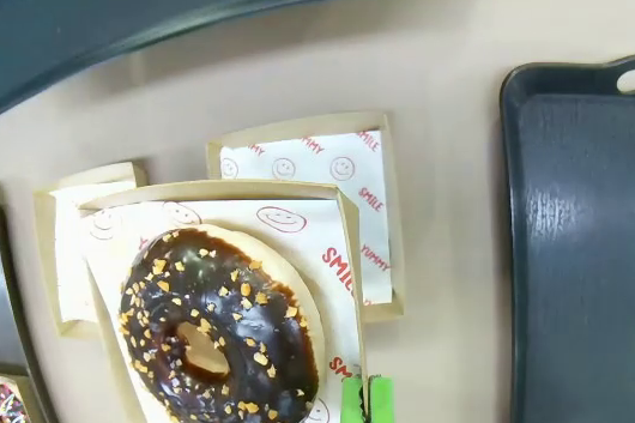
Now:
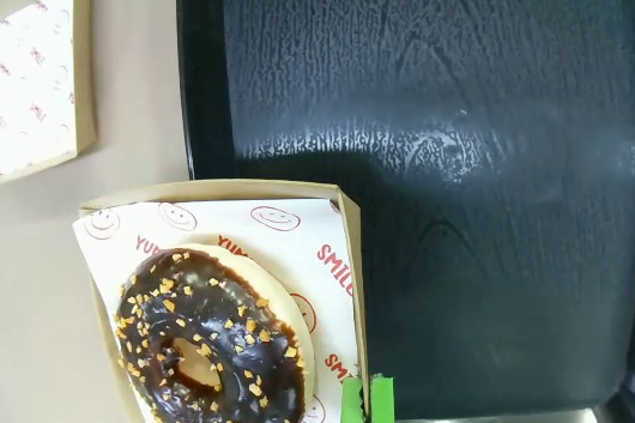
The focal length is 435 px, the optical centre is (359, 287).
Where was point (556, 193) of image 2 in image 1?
out of view
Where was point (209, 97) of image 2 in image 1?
[516, 280]
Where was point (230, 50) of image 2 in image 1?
[526, 240]
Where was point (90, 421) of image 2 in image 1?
out of view
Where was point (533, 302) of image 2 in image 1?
out of view
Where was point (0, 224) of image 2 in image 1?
hidden
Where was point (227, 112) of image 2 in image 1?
[522, 288]
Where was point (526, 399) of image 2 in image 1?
out of view
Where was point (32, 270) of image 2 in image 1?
hidden
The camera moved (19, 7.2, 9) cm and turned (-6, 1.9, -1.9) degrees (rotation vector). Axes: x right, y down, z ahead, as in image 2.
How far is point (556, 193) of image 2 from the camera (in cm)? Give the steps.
In image 1: out of view, so can't triangulate
Depth by eye ≈ 23.1 cm
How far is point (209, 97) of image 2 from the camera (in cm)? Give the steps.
In image 1: (516, 280)
Lens distortion: too large to triangulate
Depth by eye ≈ 21.7 cm
